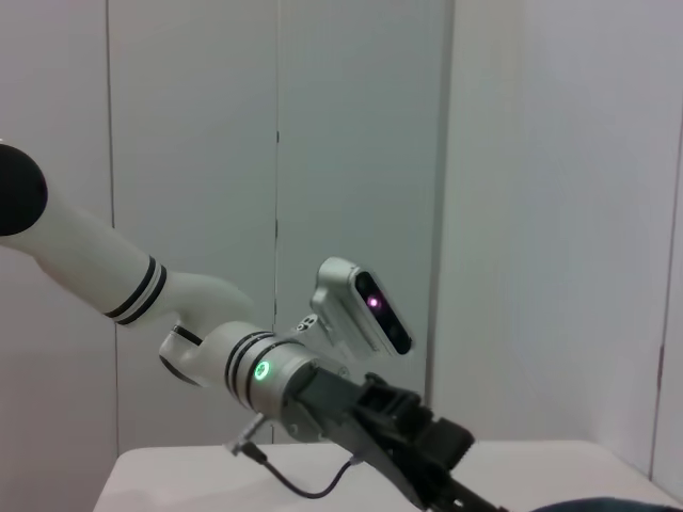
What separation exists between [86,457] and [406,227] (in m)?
0.96

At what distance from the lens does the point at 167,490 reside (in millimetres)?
669

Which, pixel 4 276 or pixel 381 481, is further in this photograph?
pixel 4 276

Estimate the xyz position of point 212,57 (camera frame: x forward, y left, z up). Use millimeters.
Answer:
(1420, 297, 441)

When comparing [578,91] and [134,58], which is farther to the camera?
[134,58]

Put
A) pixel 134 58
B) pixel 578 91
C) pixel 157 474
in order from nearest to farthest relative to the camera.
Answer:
1. pixel 157 474
2. pixel 578 91
3. pixel 134 58

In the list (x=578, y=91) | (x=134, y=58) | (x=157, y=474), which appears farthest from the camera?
(x=134, y=58)

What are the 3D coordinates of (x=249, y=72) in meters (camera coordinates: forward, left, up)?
(1.425, 0.219, 0.410)

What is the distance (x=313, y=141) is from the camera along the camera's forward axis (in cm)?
144.7

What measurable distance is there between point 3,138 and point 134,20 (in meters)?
0.39

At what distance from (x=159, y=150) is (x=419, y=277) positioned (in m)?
0.66

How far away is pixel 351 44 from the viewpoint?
4.634 ft

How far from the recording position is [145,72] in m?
1.43

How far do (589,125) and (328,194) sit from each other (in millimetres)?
733

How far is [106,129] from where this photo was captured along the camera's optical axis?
4.741 feet

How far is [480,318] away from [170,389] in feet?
2.60

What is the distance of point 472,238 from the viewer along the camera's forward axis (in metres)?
1.24

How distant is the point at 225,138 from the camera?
4.755ft

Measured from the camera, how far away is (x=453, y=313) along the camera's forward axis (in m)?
1.36

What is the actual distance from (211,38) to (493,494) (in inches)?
44.07

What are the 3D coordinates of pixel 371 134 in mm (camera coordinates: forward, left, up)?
(1443, -51, 277)

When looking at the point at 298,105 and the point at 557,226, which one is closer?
the point at 557,226

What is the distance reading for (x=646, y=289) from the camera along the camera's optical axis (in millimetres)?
716
